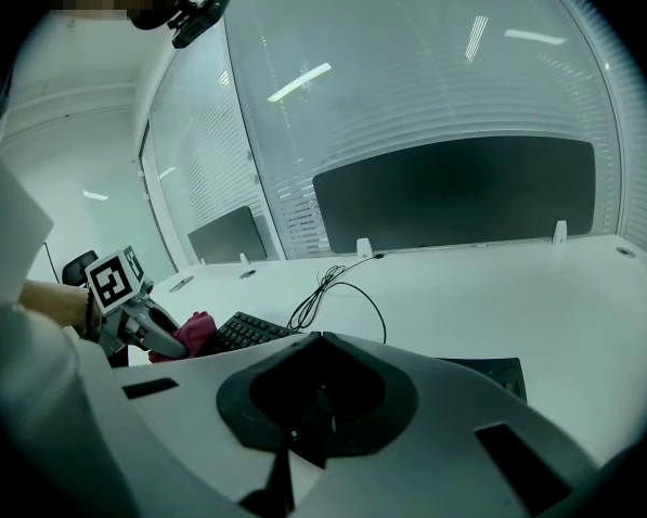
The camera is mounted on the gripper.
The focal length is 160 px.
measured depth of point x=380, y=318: 9.0 inches
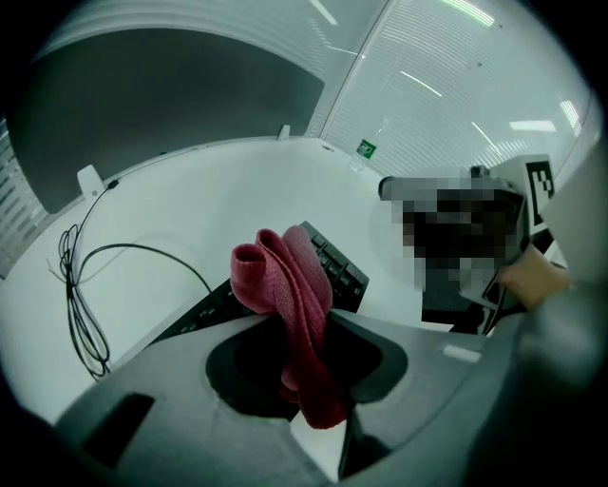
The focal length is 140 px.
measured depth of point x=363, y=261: 8.8 inches
